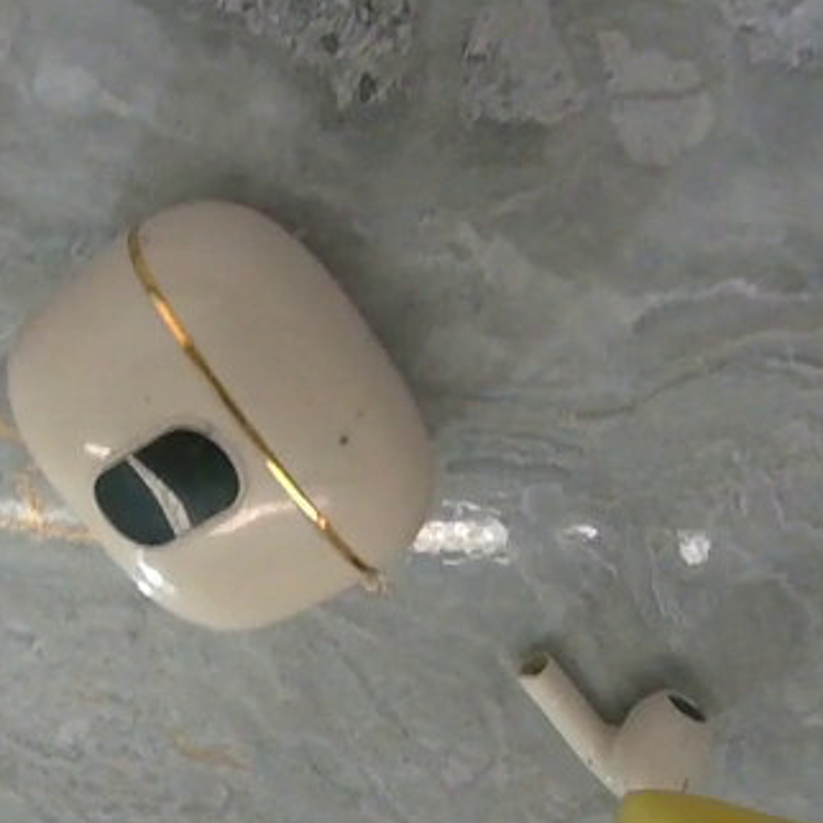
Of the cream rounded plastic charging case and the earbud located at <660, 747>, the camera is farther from the earbud.
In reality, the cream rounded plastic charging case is 4.3 cm wide.
